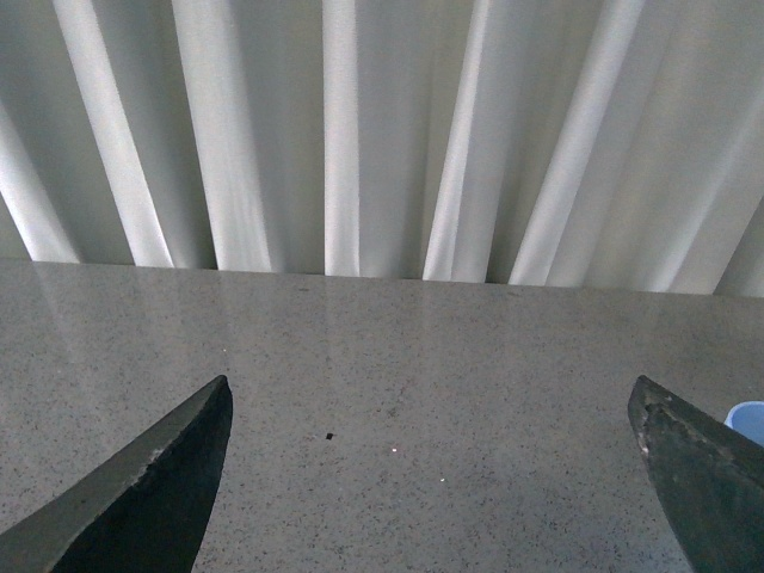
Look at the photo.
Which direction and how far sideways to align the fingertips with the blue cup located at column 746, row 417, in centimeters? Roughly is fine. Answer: I'd say 24 centimeters to the right.
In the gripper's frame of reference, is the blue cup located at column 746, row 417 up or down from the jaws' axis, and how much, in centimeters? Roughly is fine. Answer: Move 17 centimeters down.
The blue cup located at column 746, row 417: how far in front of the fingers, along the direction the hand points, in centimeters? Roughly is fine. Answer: Approximately 16 centimeters.
